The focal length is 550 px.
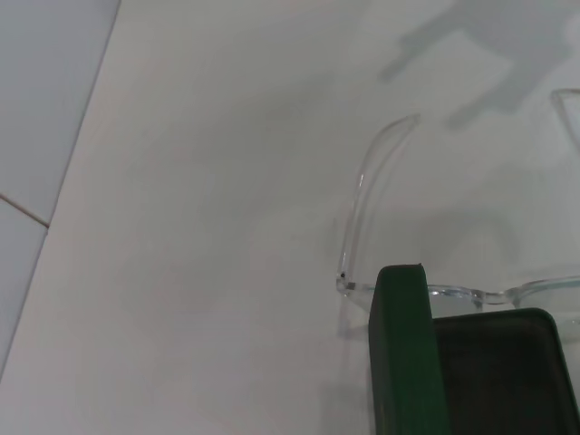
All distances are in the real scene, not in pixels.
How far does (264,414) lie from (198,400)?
46 mm

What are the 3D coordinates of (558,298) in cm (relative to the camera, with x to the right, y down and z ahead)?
(13.6, 3.9, 27.6)

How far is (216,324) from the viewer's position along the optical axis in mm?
354

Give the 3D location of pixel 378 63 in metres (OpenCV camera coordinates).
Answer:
(0.069, -0.115, 0.408)

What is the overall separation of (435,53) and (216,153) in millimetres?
177

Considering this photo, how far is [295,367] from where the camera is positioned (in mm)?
317

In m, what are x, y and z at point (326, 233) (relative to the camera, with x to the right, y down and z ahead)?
(0.027, 0.008, 0.353)

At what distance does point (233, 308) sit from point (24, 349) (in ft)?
0.578

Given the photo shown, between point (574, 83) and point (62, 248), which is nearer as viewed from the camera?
point (574, 83)

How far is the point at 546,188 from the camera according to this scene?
12.06 inches

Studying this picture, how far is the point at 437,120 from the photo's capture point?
1.178 ft

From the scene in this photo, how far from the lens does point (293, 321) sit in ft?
1.091

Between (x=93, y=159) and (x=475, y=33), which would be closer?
(x=475, y=33)

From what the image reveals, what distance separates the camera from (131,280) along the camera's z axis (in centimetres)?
40.5

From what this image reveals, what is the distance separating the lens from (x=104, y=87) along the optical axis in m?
0.545

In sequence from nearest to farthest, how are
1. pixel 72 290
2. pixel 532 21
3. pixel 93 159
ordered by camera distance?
pixel 532 21, pixel 72 290, pixel 93 159

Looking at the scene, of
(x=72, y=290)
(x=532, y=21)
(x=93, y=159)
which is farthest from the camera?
(x=93, y=159)

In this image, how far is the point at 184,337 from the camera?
0.360 metres

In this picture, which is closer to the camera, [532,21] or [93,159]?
[532,21]

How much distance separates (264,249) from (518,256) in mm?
156

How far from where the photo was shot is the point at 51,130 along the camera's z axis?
483 millimetres

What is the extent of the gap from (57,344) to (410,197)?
27.1 centimetres

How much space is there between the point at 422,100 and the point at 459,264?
0.125m
